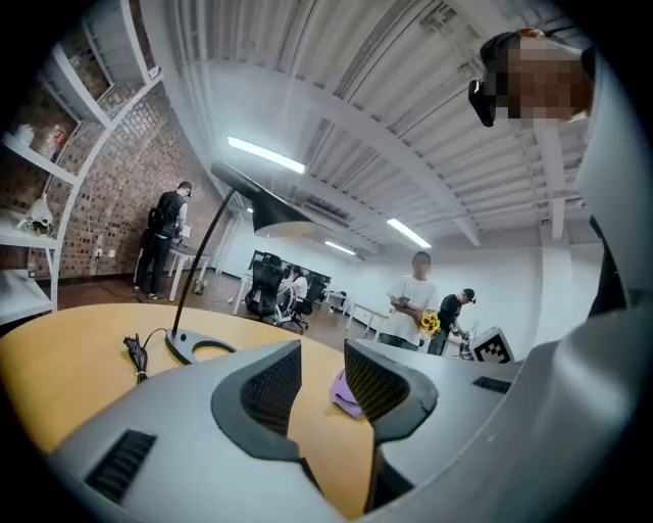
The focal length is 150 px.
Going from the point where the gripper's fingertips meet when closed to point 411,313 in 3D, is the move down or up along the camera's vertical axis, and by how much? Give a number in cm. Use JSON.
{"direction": "down", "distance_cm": 41.0}

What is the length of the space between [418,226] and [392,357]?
3745mm

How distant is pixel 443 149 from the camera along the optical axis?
1.354 m

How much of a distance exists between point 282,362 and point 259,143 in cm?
308.1

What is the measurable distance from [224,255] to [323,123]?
4.430m

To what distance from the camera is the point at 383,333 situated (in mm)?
1325

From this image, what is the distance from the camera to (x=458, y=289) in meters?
2.501

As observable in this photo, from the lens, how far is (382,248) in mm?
4601

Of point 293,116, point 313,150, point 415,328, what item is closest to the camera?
point 415,328

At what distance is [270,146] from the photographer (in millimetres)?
2183

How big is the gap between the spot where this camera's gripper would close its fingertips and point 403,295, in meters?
1.395

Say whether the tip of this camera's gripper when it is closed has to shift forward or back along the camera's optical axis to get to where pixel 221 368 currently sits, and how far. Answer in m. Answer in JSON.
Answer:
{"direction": "back", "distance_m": 0.053}

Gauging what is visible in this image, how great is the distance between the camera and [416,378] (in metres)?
0.050

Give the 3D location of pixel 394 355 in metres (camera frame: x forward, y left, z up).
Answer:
(0.072, -0.037, -0.053)

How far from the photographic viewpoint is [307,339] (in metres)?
0.621

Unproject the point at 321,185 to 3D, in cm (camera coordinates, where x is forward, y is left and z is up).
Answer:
(283.0, 9.0, 140.9)

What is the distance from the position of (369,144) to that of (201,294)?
3.400 metres

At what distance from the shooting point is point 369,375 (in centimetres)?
7.2

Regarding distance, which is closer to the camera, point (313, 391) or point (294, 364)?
point (294, 364)

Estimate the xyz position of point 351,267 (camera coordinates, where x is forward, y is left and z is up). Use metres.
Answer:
(4.998, -0.812, -0.286)

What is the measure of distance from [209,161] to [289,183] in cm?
169.1

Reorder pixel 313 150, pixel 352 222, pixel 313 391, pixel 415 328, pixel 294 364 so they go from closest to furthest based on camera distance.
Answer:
pixel 294 364 < pixel 313 391 < pixel 415 328 < pixel 313 150 < pixel 352 222

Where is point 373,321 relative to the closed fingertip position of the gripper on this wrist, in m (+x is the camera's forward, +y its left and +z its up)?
(3.658, -1.220, -1.580)

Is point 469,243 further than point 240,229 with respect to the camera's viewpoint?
No

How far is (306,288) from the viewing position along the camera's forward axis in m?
2.723

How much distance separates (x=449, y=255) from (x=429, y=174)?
84.05 inches

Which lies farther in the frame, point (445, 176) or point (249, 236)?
point (249, 236)
